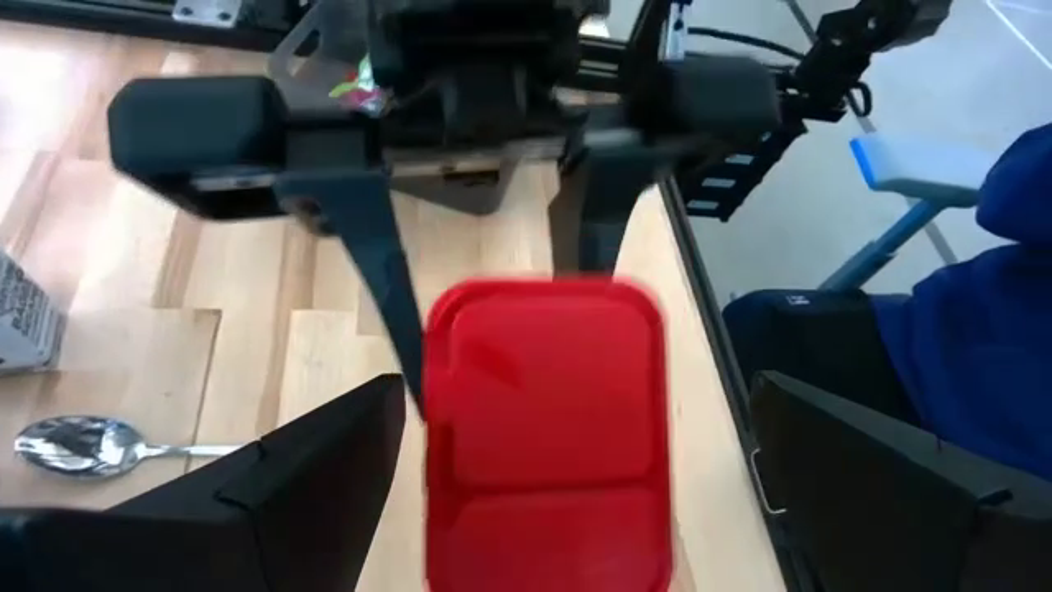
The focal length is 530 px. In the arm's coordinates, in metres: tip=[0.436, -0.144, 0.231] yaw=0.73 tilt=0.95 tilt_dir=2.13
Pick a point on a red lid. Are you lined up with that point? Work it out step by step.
Red lid: at (548, 395)
Where the gripper would land if it went straight down: (579, 393)
Error right in the picture: about -0.010 m
Error up in the picture: about -0.006 m
Picture right, in the arm's axes = (cos(yaw), sin(yaw)) = (cos(0.73), sin(0.73)) = (0.745, 0.667)
Picture up, in the arm's axes = (-sin(yaw), cos(yaw)) = (-0.667, 0.745)
Move = error right * picture right + error up * picture up = -0.010 * (0.745, 0.667) + (-0.006) * (-0.667, 0.745) = (-0.003, -0.011) m
Goal = tip + move = (0.436, -0.144) + (-0.003, -0.011) = (0.433, -0.155) m
Distance to move = sqrt((-0.003)^2 + (-0.011)^2) = 0.011 m
Lined up (within 0.02 m)? 0.011 < 0.02, so yes
